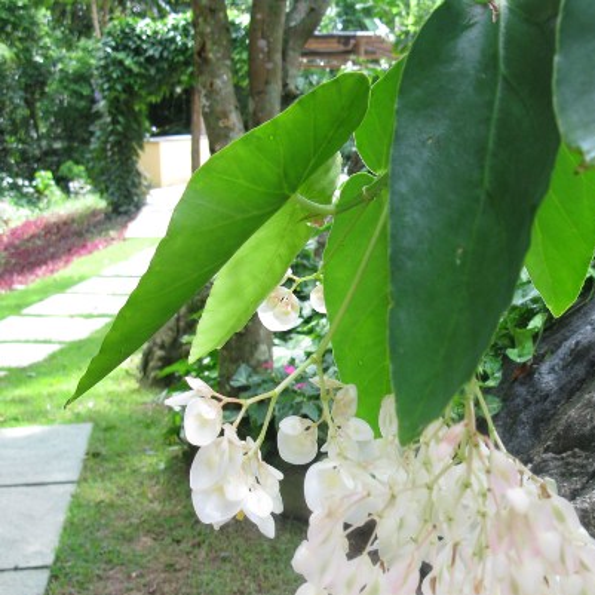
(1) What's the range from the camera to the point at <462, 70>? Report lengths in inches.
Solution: around 21 in
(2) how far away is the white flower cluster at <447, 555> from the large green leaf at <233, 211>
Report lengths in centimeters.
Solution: around 17 cm
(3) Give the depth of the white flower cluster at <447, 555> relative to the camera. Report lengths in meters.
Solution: around 0.56 m
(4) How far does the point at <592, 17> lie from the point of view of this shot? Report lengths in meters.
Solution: around 0.51 m
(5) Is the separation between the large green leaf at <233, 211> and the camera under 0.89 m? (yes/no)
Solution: yes
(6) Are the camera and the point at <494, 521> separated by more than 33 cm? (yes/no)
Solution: yes
